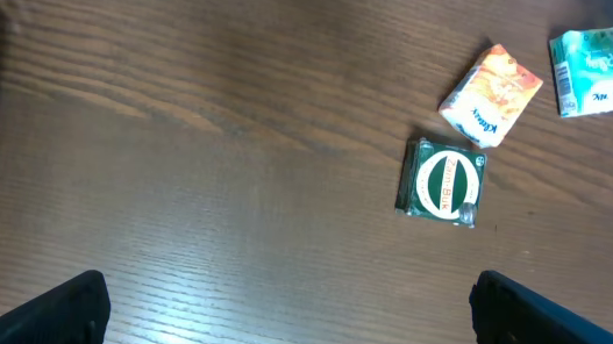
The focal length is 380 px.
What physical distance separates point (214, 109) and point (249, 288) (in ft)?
0.494

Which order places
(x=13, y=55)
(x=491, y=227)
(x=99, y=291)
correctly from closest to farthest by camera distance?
(x=99, y=291) < (x=13, y=55) < (x=491, y=227)

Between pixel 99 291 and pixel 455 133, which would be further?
pixel 455 133

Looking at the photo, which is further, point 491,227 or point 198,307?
point 491,227

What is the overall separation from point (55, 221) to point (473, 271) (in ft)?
1.167

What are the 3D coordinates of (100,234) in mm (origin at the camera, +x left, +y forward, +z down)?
(163, 291, 49)

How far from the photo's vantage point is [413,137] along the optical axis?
1.116ft

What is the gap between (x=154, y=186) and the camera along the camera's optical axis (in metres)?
0.299

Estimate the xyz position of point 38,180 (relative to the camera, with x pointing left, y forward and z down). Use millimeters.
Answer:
(209, 283, 7)

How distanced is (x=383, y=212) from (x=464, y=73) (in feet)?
0.488

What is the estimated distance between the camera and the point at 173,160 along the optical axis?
30.2 cm

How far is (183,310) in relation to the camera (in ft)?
0.988

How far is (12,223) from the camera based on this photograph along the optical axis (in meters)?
0.279

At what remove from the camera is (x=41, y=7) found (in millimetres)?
285

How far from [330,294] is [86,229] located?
0.205 m

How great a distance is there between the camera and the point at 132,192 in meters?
0.296

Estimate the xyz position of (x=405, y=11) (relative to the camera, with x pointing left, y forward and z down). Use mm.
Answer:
(-89, 341, -146)

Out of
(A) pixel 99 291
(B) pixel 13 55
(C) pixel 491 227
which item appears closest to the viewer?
(A) pixel 99 291

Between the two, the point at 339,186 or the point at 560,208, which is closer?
the point at 339,186

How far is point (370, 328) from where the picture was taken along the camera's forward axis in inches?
12.98

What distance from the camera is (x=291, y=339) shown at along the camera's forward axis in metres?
0.317

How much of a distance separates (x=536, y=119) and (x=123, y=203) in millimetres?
376

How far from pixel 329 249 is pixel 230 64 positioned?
0.581 ft
